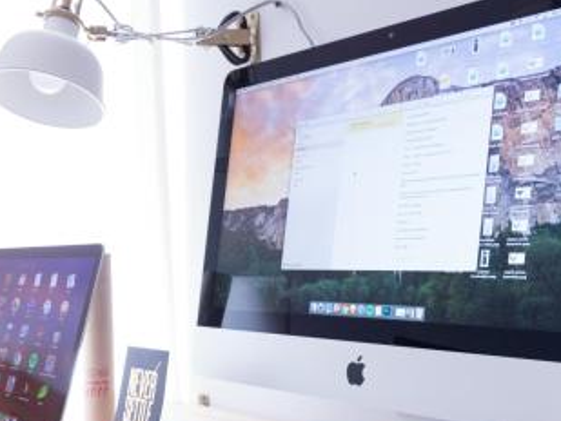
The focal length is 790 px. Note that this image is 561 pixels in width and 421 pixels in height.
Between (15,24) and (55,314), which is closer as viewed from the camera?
(55,314)

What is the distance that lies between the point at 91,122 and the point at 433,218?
0.63 meters

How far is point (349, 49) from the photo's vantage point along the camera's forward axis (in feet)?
2.93

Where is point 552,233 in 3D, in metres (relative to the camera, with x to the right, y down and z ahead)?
(0.23, 0.02, 0.68)

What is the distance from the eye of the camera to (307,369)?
851 millimetres

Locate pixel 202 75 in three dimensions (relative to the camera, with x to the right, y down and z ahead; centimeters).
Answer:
(-15, -25, 148)

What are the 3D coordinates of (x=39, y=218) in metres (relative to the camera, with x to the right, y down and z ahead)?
(-0.44, 0.01, 1.44)

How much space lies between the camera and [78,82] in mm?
1053

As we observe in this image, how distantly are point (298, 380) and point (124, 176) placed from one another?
2.58 feet

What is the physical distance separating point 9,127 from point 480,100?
0.96 m

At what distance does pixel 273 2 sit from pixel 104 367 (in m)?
0.64

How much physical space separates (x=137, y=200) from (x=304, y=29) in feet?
1.64

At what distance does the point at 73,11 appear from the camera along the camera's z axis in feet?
3.72

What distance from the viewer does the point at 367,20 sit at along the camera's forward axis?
1.15 meters

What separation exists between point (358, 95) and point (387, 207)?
0.14m

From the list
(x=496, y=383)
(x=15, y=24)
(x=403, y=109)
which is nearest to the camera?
(x=496, y=383)

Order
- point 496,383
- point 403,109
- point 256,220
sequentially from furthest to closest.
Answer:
point 256,220, point 403,109, point 496,383

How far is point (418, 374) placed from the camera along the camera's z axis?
74cm

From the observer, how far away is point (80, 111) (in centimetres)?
120

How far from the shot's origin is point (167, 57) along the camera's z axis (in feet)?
5.13

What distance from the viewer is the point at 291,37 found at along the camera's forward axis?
50.6 inches

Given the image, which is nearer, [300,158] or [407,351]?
[407,351]

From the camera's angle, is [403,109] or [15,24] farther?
[15,24]
